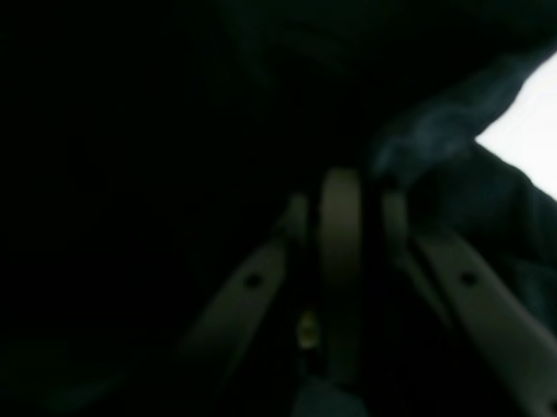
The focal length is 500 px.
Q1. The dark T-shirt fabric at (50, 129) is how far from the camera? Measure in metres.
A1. The depth is 0.156 m.

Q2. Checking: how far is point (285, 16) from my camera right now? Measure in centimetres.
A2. Looks like 13.9 cm.

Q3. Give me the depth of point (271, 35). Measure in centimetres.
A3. It's 14.0 cm away.

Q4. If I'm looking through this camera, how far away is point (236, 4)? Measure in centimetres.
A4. Its depth is about 14.0 cm.

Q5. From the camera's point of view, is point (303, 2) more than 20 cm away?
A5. No

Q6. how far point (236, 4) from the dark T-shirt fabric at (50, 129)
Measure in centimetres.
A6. Looks like 6.4 cm.

